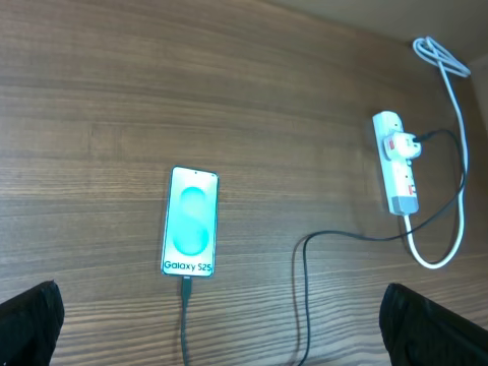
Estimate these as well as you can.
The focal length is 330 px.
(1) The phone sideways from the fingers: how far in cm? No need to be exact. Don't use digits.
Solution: Left five centimetres.
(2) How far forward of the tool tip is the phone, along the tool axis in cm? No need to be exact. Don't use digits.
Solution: Thirty centimetres.
